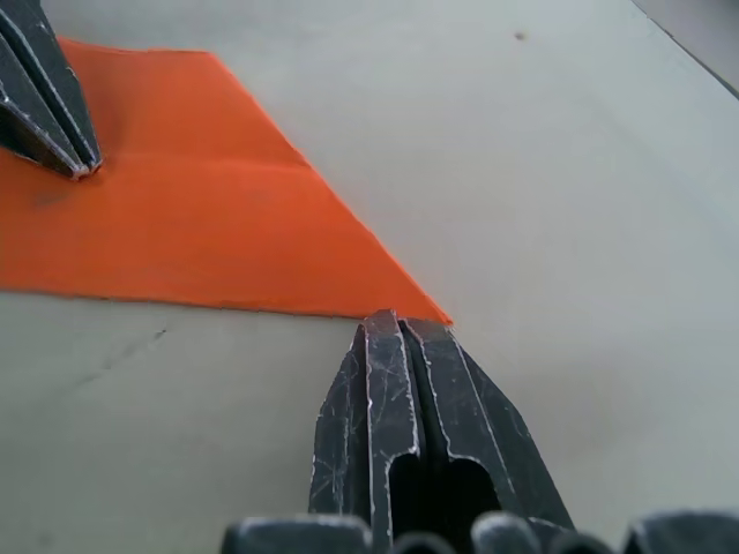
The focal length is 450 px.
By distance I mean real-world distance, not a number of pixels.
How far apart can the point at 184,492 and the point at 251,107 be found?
0.335 feet

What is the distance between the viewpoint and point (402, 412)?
0.063m

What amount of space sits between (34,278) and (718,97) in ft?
0.732

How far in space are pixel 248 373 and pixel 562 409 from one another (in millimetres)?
71

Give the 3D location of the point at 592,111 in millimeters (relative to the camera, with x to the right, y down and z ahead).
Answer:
(75, -55, 150)

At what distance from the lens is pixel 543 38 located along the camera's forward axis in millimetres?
164

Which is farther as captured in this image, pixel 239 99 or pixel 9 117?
pixel 239 99

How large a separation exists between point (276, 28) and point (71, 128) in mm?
77

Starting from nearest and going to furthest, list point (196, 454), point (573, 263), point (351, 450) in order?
point (351, 450)
point (196, 454)
point (573, 263)

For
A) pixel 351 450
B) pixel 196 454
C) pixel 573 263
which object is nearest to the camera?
pixel 351 450

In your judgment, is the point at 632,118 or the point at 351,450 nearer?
the point at 351,450

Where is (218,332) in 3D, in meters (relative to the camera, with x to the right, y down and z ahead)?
(-0.035, 0.013, 0.103)

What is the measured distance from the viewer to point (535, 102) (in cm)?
14.8

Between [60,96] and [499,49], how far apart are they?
13.5 cm

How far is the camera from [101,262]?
106 mm

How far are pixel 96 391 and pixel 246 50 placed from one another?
0.361ft

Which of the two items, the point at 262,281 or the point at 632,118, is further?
the point at 632,118

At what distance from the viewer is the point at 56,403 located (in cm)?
9.3

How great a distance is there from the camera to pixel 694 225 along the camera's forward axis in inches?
5.22

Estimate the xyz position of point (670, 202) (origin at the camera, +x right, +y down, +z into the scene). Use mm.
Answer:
(92, -22, 136)

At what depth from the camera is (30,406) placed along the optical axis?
0.092m

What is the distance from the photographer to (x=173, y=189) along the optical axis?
0.117 m

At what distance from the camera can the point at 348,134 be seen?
0.434 ft
